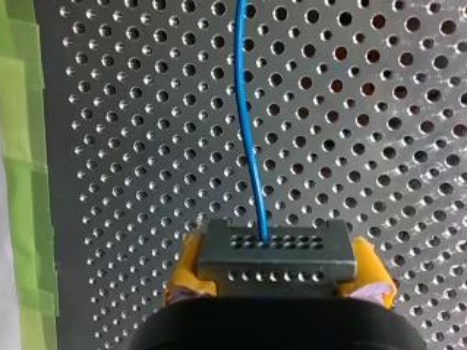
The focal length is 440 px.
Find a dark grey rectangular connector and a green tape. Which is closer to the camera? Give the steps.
Dark grey rectangular connector: pixel (293, 265), depth ≈ 11.1 cm
Green tape: pixel (8, 30), depth ≈ 31.7 cm
Depths: 11.1 < 31.7
Closer: dark grey rectangular connector
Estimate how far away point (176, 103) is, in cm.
31.1
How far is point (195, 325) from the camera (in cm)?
7.9
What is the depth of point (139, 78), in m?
0.310
